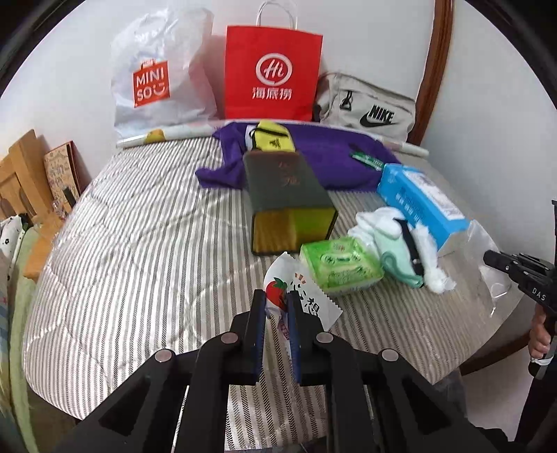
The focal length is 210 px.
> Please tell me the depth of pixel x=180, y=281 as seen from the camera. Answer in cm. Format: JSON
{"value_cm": 18.9}
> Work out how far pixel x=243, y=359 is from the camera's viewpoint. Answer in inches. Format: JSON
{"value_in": 2.7}
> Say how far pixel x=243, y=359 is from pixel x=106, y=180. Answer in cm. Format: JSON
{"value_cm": 41.2}
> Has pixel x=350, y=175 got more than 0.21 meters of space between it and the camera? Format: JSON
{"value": true}
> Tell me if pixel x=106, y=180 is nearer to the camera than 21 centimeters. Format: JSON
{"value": false}
